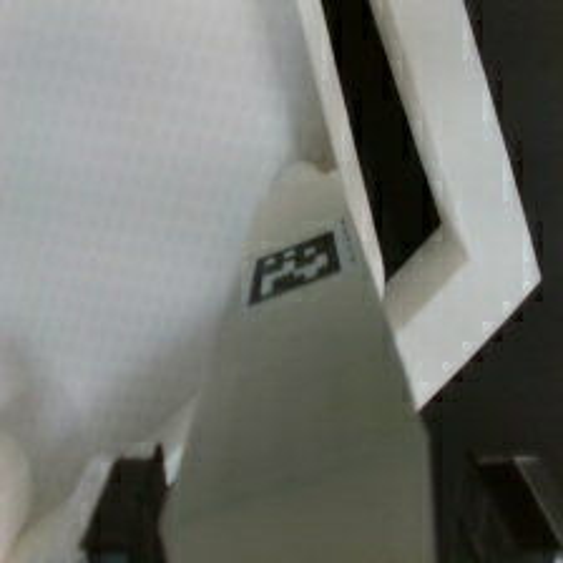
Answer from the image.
The surface at 169,96 is how far from the camera in m? Approximately 0.163 m.
Tell me the distance from the camera to the surface at 8,86. I need it in m. 0.162 m from the camera.
Give me the direct distance from the surface at 142,139 to the surface at 8,86. I need it in m. Looks like 0.055 m.
I want to know how far the surface at 41,49 is from the camera. I need it in m. Estimated at 0.160 m.
